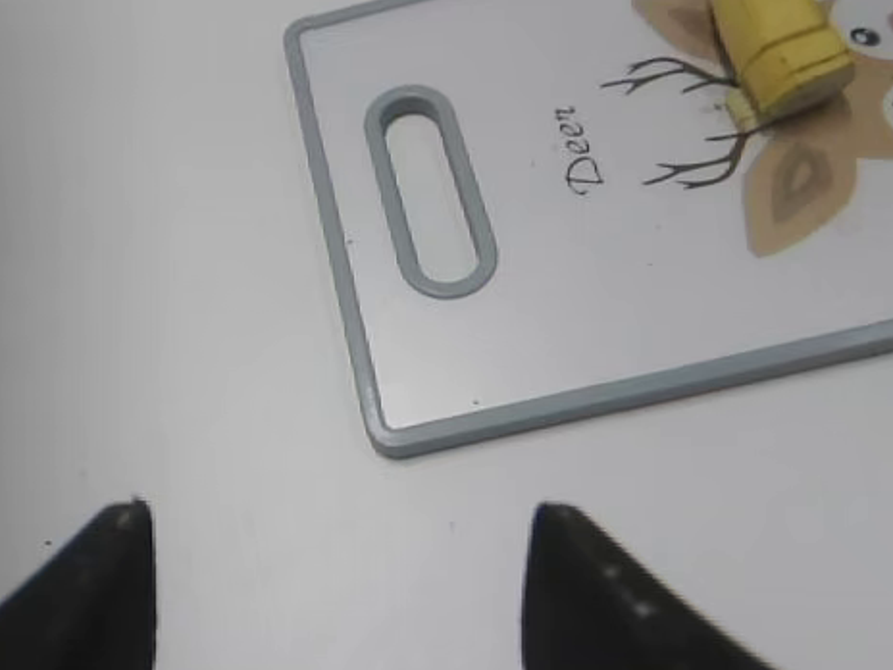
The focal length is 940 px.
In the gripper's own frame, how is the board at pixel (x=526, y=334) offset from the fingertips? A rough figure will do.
The gripper should go 7 cm to the right, 6 cm down and 23 cm forward.
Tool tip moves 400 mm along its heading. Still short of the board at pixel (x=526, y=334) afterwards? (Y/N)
N.
